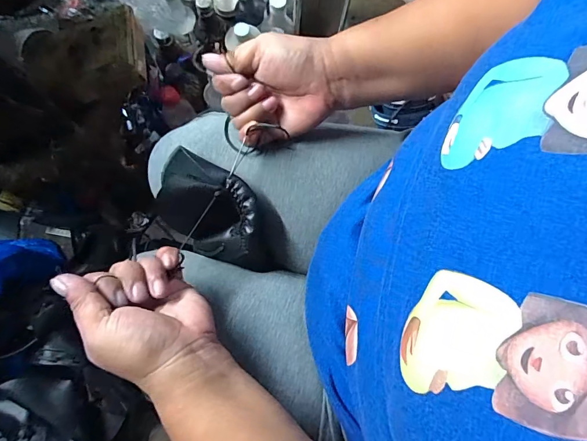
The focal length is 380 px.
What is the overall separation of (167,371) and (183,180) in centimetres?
16.0

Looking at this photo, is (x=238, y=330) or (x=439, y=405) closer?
(x=439, y=405)

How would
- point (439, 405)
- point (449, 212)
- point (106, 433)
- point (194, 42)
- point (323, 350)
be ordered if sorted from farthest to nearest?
point (194, 42) > point (106, 433) > point (323, 350) > point (449, 212) > point (439, 405)

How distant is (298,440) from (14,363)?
1.987 feet

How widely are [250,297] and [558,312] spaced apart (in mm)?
261

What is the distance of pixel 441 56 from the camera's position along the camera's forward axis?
29.2 centimetres

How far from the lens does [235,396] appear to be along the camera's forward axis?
252mm

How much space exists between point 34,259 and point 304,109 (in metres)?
0.567

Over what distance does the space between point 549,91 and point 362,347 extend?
16.2 cm

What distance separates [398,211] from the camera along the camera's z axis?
22.0 cm

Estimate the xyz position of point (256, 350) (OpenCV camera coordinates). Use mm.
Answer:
(-32, 112, 325)

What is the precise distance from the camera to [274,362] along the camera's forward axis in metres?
0.322

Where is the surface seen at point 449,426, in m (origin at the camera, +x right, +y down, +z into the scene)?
(0.057, 0.076, 0.139)

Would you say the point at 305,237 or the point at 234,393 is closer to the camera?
the point at 234,393

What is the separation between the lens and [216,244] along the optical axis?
1.250 ft

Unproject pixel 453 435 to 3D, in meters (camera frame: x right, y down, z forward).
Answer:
(0.058, 0.077, 0.136)

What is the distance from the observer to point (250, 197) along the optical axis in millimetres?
348

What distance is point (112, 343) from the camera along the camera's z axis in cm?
24.8

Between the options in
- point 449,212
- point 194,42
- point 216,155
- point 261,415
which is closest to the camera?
point 449,212

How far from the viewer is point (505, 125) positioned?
15.8 cm

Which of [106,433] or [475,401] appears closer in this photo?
[475,401]

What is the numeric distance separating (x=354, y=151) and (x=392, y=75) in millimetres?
76

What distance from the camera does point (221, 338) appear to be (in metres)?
0.326
